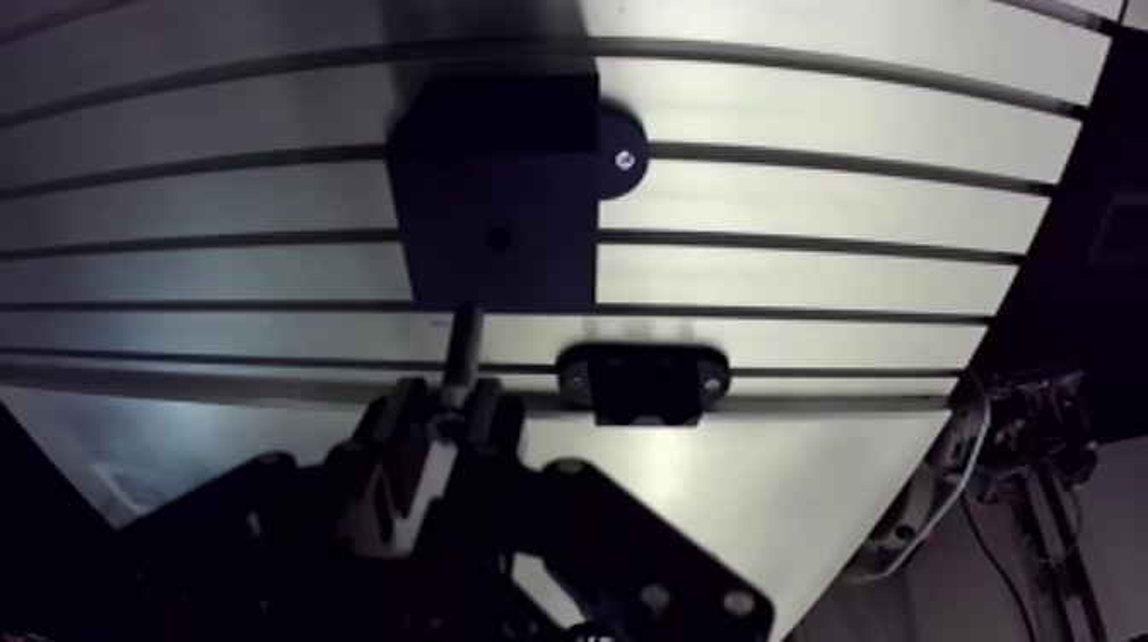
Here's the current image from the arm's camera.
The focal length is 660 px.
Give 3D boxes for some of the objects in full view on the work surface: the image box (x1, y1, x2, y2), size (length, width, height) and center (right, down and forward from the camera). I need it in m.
- black plastic bracket: [386, 73, 649, 314], [0.094, 0.074, 0.071], [-0.017, -0.056, 0.263] m

